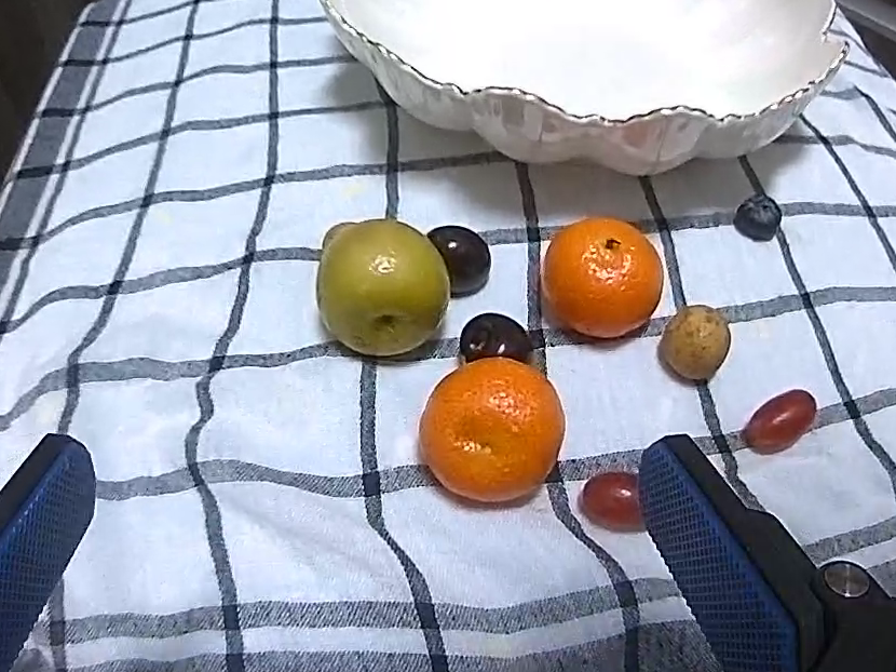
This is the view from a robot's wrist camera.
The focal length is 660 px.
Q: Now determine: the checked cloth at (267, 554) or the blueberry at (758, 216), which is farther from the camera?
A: blueberry
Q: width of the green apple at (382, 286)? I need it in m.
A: 0.046
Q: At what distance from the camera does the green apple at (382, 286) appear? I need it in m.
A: 0.220
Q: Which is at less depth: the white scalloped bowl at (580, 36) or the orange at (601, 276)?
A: orange
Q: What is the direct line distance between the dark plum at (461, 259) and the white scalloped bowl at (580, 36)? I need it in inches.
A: 8.2
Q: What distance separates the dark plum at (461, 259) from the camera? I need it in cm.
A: 25.3
